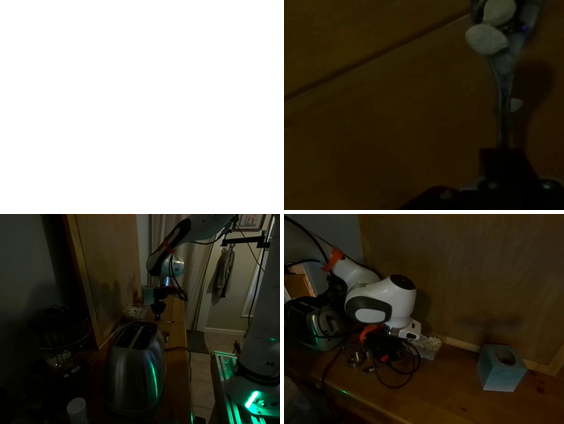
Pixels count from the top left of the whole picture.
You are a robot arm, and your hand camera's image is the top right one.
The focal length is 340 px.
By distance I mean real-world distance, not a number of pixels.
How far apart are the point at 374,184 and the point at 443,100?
0.213 ft

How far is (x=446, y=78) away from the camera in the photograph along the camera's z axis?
19.7 centimetres

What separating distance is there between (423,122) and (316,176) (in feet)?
0.224

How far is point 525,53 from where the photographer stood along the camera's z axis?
0.203 meters

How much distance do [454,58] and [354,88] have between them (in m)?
0.059

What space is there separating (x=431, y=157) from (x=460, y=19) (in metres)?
0.082

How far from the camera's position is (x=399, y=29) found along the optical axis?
0.186 metres

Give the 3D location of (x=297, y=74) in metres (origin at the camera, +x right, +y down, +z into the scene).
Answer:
(-0.066, -0.015, 0.182)

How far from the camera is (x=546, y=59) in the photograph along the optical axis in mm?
207

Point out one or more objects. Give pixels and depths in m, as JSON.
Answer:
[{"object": "spoon", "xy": [504, 74], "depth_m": 0.149}]

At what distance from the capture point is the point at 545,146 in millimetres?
218

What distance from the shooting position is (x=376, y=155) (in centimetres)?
19.8

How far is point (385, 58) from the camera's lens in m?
0.188

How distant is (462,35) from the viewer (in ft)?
0.635

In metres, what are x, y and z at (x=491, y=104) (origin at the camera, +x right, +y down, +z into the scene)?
(0.041, 0.000, 0.205)
